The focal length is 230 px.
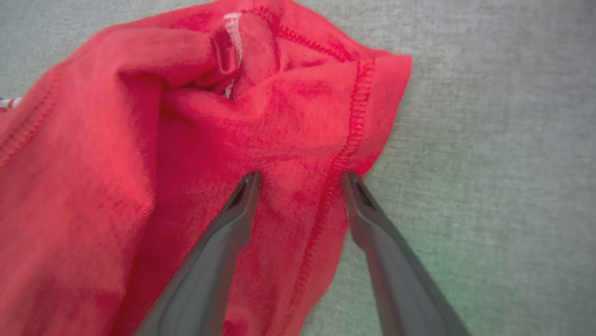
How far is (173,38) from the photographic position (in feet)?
0.280

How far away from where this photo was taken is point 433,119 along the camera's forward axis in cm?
8.6

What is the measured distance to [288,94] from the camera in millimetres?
87

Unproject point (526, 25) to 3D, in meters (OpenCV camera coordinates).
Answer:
(0.087, -0.052, 0.080)

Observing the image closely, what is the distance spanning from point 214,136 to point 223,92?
0.020 meters

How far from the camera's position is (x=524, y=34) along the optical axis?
0.080m

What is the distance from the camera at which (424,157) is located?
0.087 m

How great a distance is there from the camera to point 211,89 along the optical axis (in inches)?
3.89

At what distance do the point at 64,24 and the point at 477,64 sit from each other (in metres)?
0.223

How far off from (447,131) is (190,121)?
103 millimetres

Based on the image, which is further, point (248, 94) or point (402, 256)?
point (248, 94)

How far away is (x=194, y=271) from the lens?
0.063m

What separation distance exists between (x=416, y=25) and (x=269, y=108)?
0.066 meters

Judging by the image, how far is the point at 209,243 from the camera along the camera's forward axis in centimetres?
7.0

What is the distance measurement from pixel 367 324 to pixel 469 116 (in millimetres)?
92

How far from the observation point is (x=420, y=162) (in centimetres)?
8.7

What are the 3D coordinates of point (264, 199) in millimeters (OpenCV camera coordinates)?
(-14, 15, 100)

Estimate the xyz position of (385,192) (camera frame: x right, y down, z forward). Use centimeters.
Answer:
(3.5, 1.1, 9.0)

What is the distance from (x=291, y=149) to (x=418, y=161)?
0.163 ft
